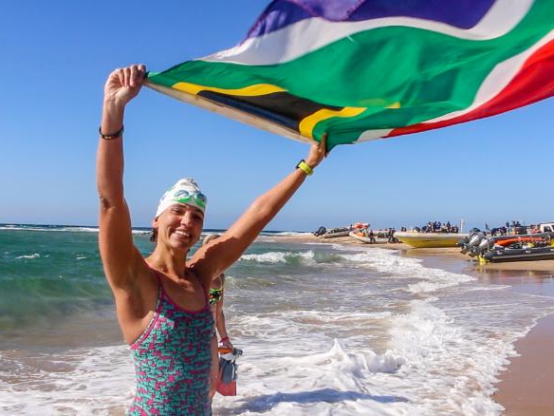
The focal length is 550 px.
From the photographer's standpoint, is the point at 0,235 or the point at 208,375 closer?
the point at 208,375

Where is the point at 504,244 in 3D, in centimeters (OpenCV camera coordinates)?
(1231, 198, 3013)

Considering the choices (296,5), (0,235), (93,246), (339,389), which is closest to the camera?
(296,5)

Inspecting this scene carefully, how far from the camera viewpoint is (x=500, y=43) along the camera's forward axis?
2923mm

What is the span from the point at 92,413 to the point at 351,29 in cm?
468

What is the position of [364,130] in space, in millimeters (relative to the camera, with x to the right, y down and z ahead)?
(508, -448, 3208)

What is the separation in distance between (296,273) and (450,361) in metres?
17.8

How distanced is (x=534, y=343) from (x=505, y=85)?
7.35 meters

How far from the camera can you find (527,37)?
286 centimetres

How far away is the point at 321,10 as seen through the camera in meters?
2.82

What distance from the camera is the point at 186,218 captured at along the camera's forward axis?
234 cm

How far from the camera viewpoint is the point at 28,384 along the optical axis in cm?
680

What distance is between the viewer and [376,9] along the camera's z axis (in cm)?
281

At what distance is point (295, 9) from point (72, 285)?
51.6 ft

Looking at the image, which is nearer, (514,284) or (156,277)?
(156,277)

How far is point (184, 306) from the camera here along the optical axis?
86.4 inches

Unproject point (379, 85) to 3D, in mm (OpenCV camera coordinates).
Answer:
(566, -671, 3050)

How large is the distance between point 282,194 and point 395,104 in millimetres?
902

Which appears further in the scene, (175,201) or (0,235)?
(0,235)

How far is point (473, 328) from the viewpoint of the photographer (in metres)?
10.6

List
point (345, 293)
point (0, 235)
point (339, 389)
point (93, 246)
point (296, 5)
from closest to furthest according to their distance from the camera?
point (296, 5) < point (339, 389) < point (345, 293) < point (93, 246) < point (0, 235)

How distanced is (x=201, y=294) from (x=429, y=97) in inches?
67.0

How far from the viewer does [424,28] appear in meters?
2.87
